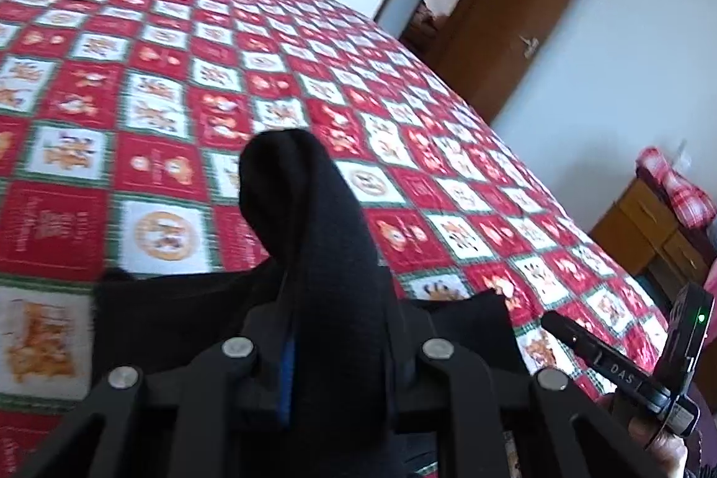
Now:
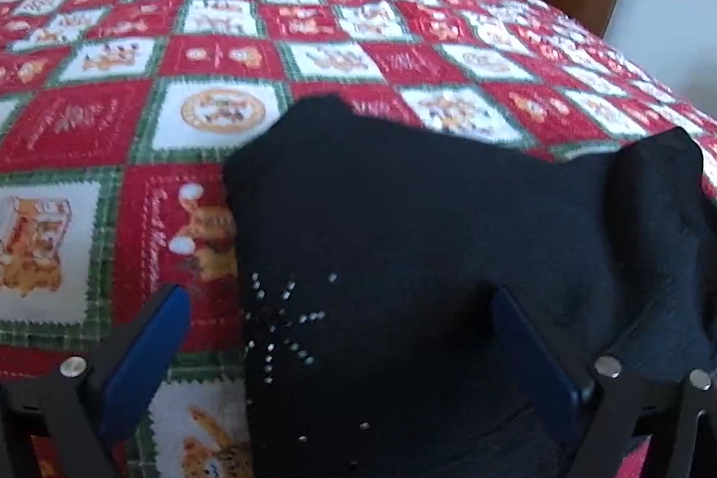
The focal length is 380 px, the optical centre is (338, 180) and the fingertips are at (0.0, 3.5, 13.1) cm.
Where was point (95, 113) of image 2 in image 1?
[68, 223]
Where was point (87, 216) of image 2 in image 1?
[84, 324]
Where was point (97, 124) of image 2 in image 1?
[72, 237]
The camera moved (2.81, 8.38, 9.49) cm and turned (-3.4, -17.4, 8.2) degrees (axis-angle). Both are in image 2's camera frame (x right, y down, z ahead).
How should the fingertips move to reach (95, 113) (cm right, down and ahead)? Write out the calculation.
Match in image 1: (68, 223)
Lens distortion: too large to triangulate
Depth: about 19.9 cm
Right of the camera: about -15.1 cm
Down from the camera: about -4.2 cm
From the fingertips = (right, down, depth) - fingertips = (-15.1, -4.2, 19.9) - (0.0, 3.5, 13.1) = (-15.1, -7.7, 6.8) cm
Between the fingers? no
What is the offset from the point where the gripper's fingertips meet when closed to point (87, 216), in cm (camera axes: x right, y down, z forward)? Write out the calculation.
Match in image 1: (84, 324)
Lens distortion: too large to triangulate
Depth: about 14.5 cm
Right of the camera: about -11.4 cm
Down from the camera: about 1.7 cm
From the fingertips = (right, down, depth) - fingertips = (-11.4, 1.7, 14.5) - (0.0, 3.5, 13.1) = (-11.4, -1.8, 1.4) cm
Between the fingers? no
